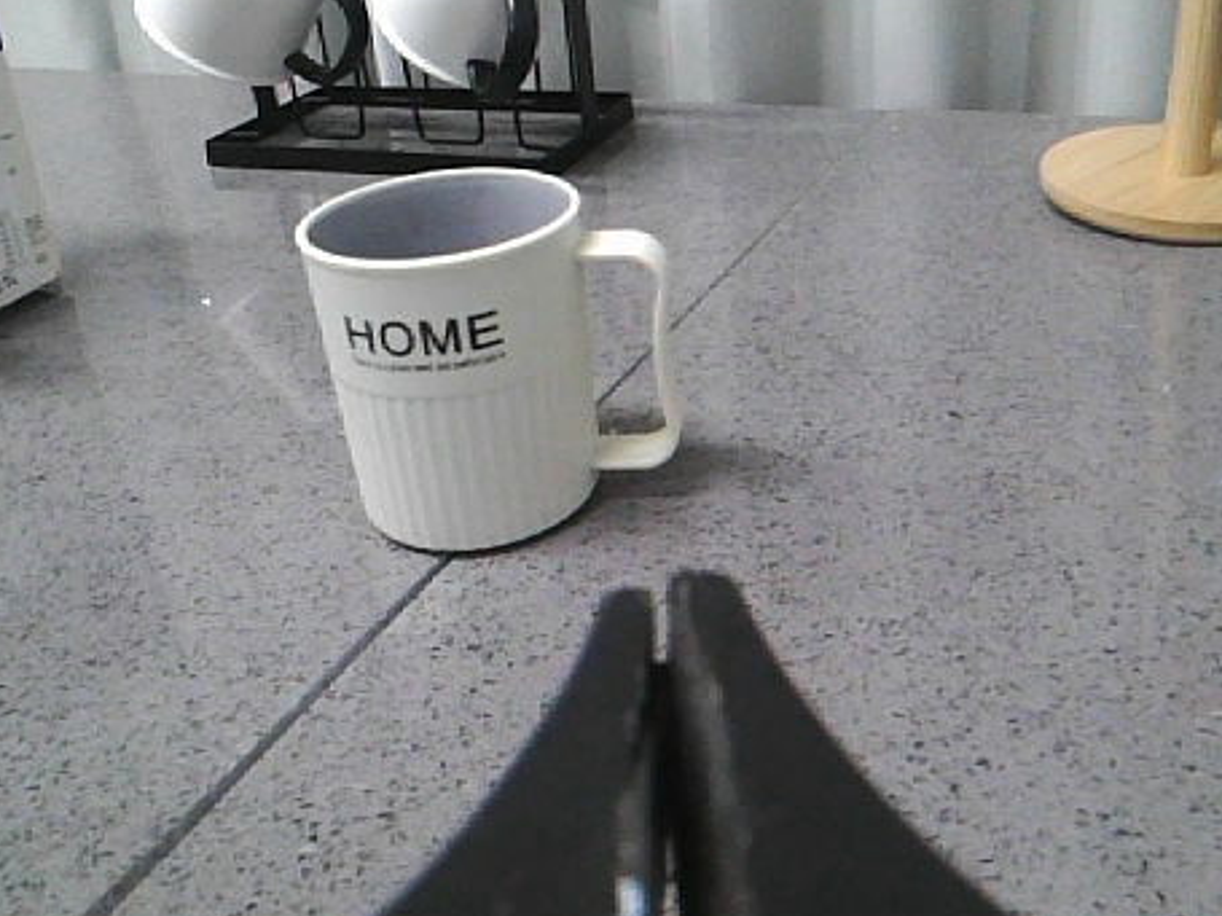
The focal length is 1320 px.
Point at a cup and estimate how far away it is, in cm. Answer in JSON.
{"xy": [441, 272], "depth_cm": 35.4}
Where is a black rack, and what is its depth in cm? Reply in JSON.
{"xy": [371, 127], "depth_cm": 80.3}
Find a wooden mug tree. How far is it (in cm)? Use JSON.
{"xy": [1188, 178], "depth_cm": 60.4}
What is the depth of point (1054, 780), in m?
0.301
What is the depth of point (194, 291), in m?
0.599
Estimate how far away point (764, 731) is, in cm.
8.7
